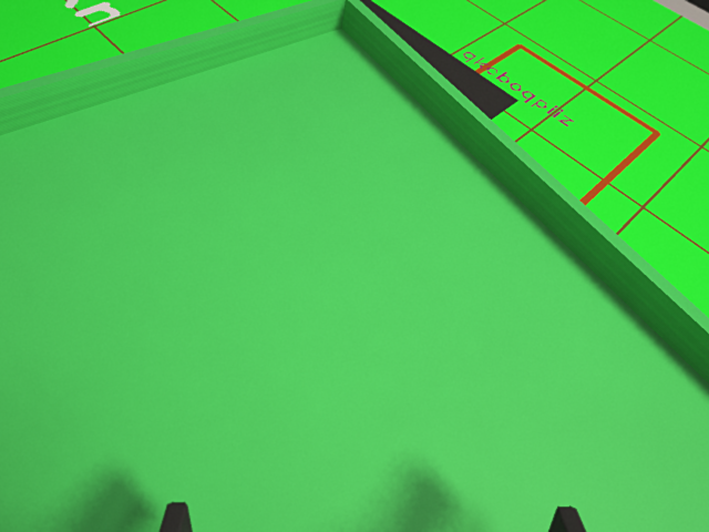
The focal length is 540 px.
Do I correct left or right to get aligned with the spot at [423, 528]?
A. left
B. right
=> B.
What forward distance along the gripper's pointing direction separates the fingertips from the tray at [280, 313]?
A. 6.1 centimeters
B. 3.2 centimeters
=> A.
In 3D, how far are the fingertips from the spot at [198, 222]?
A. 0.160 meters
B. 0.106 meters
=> B.
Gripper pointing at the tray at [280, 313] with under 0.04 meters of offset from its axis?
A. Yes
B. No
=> A.
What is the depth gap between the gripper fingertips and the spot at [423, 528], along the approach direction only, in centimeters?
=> 1.0 centimeters
